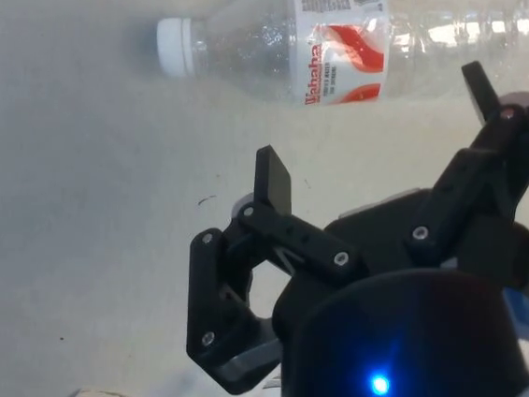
Q: Tap the white cap at (175, 51) on its side nearest the bottle at (308, 39). Does it scoot left or right as the camera sees it?
A: Left
Q: To help someone find the bottle at (308, 39), should I tell them to look left of the white cap at (175, 51) in the image?
A: No
